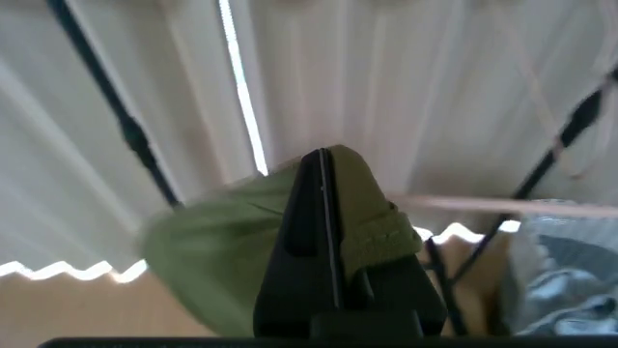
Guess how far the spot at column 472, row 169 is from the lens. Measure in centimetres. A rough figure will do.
91
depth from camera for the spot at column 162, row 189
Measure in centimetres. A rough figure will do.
57
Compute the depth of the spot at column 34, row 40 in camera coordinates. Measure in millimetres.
528
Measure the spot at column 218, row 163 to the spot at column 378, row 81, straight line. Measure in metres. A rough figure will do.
0.46
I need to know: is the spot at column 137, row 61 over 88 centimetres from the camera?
no
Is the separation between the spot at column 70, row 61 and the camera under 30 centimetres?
no
